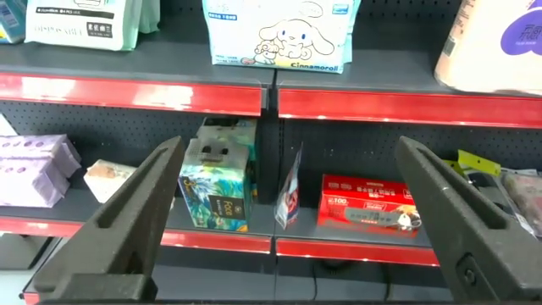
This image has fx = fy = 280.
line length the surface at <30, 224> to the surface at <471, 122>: 1.023 m
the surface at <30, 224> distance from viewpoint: 0.748 m
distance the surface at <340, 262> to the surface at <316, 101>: 0.804 m
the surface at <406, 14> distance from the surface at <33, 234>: 1.080 m
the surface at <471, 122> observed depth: 0.383 m
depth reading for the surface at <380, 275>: 0.988 m
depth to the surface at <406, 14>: 0.577 m
